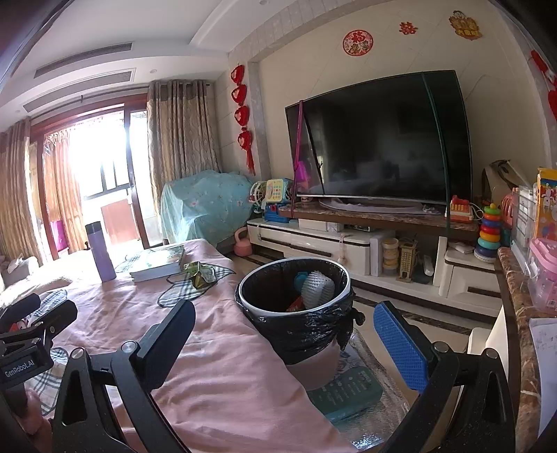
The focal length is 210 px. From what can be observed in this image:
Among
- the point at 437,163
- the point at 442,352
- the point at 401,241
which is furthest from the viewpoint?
the point at 401,241

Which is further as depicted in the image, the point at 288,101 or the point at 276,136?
the point at 276,136

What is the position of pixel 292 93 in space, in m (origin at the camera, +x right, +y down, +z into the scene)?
(0.081, -1.236, 1.524)

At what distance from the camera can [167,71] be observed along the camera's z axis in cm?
169.0

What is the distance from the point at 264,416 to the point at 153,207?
2.778m

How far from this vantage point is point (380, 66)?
92.3cm

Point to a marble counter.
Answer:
[519, 312]

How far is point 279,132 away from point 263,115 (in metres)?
0.324

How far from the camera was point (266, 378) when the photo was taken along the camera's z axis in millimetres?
207

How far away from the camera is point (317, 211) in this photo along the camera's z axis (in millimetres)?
1305

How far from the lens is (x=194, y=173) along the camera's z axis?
250.1 centimetres

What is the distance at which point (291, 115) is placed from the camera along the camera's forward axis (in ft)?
4.543

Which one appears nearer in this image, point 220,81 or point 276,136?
point 276,136

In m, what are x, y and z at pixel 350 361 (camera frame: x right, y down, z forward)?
(0.165, 0.301, 0.450)

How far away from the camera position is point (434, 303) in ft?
2.705

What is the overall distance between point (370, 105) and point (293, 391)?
50.98 inches

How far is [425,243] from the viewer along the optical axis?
105.0cm

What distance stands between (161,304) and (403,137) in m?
1.223
